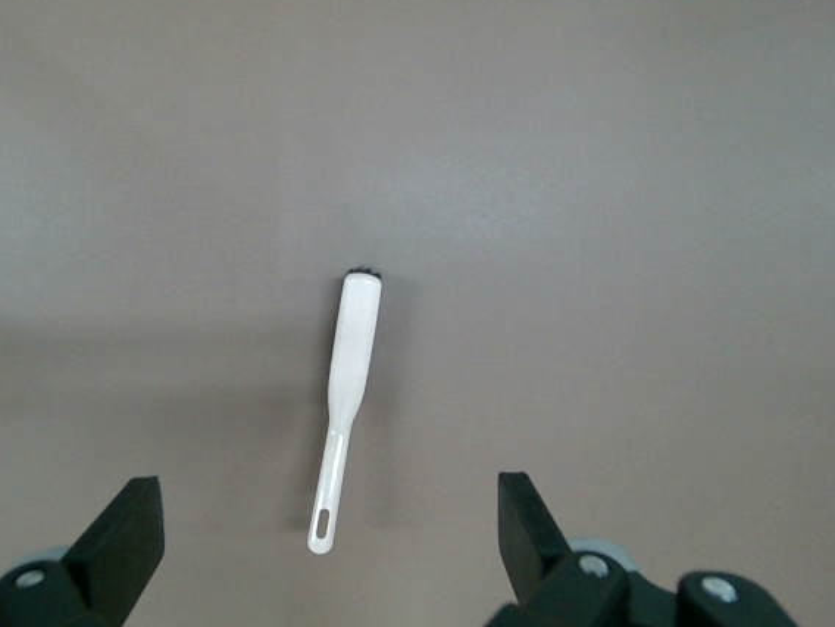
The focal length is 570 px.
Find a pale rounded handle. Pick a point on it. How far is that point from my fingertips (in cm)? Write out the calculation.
Where the fingertips would meet: pixel (330, 483), depth: about 16.4 cm
Pale rounded handle: pixel (337, 442), depth: about 59.5 cm
Ahead = object depth - fingertip depth = 59.5 - 16.4 = 43.1 cm
Right of the fingertips: about -2.2 cm
Down from the fingertips: about 11.4 cm
Distance = sqrt(ahead^2 + right^2 + down^2) = sqrt(43.1^2 + (-2.2)^2 + 11.4^2) = 44.6 cm
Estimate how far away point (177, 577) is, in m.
0.65
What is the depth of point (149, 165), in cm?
62.0
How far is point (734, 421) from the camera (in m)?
0.63
